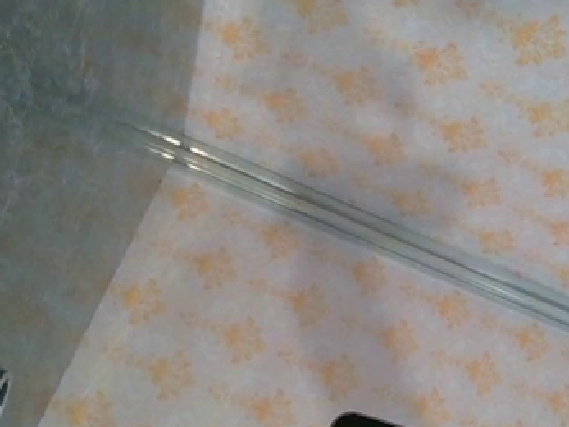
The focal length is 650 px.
Depth estimate for the patterned wall at column 561, row 130, please. Report lengths in mm. 632
Guess how far the spot at pixel column 109, row 390 is from the lens. Report lengths in mm. 697
Which one is more in the foreground, the spot at pixel column 364, row 419 or the spot at pixel column 253, row 173? spot at pixel column 364, row 419
What is the distance between the camera and the spot at pixel column 284, row 307? Report lengths in mm. 788
depth of the spot at pixel column 184, row 104
Report lengths in mm. 714
